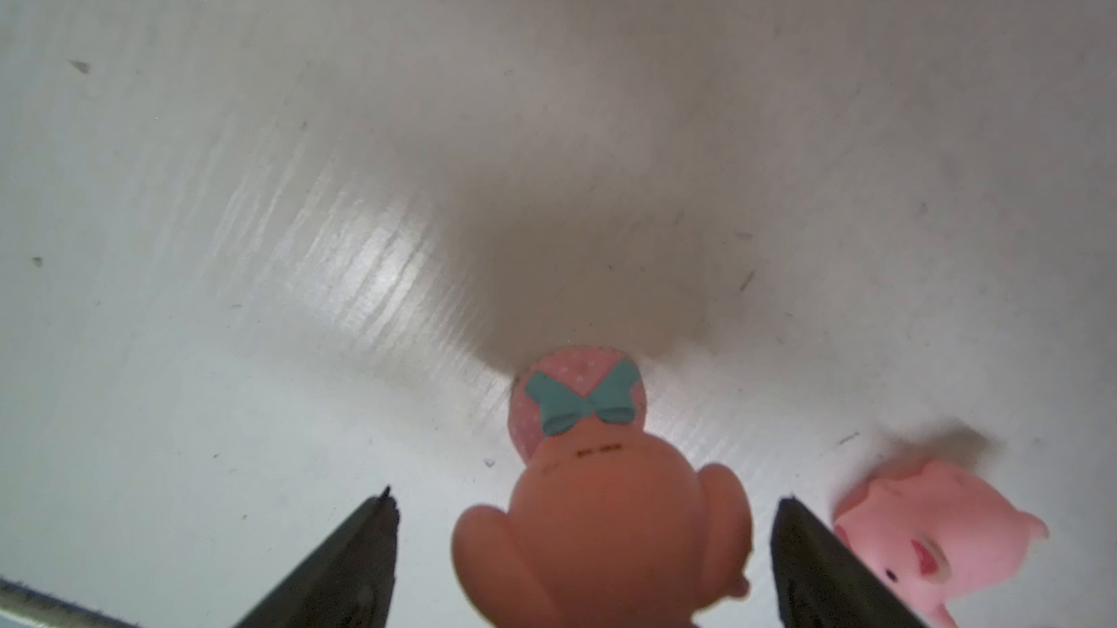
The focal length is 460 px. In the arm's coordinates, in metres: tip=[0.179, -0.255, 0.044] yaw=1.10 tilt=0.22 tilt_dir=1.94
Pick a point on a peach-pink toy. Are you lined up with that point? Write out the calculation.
Peach-pink toy: at (603, 537)
Where the gripper would land: (583, 522)
Offset right in the image ≈ 0.002 m
Offset up in the image ≈ 0.012 m (as if seen from straight overhead; perspective puts the point's pixel below the landing spot)
Image right, in the arm's axes = (cos(yaw), sin(yaw)) = (cos(1.10), sin(1.10)) = (0.454, 0.891)
Image up, in the arm's axes = (-sin(yaw), cos(yaw)) = (-0.891, 0.454)
Move = offset right × image right + offset up × image up = 0.002 × (0.454, 0.891) + 0.012 × (-0.891, 0.454) = (-0.010, 0.007) m
Goal = tip + move = (0.179, -0.255) + (-0.010, 0.007) = (0.169, -0.248) m
Distance to move = √((-0.010)² + 0.007²) = 0.012 m
Lined up (within 0.02 m)? 0.012 < 0.02, so yes
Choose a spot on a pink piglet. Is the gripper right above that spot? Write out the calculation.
Pink piglet: at (936, 537)
Where the gripper would land: (583, 522)
Offset right in the image ≈ 0.097 m
Offset up in the image ≈ -0.026 m
Image right, in the arm's axes = (cos(yaw), sin(yaw)) = (cos(1.10), sin(1.10)) = (0.454, 0.891)
Image up, in the arm's axes = (-sin(yaw), cos(yaw)) = (-0.891, 0.454)
Move = offset right × image right + offset up × image up = 0.097 × (0.454, 0.891) + (-0.026) × (-0.891, 0.454) = (0.067, 0.075) m
Goal = tip + move = (0.179, -0.255) + (0.067, 0.075) = (0.246, -0.180) m
Distance to move = √(0.067² + 0.075²) = 0.101 m
Lined up (within 0.02 m)? 0.101 ≥ 0.02, so no
